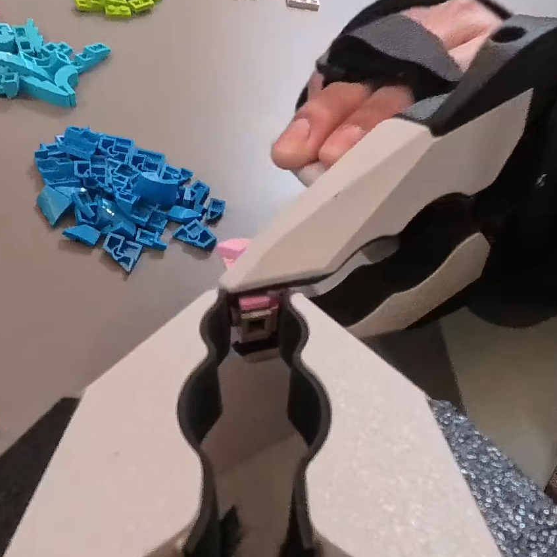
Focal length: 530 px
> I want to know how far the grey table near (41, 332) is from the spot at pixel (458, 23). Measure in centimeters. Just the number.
19.0
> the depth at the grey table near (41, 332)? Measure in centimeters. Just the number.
21.2
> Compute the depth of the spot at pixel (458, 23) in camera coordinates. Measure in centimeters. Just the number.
19.2
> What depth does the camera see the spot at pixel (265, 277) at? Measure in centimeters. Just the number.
13.3
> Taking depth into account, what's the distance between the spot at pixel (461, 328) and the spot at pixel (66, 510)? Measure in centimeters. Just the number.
23.7
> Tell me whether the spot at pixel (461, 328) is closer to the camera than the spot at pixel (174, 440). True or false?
false
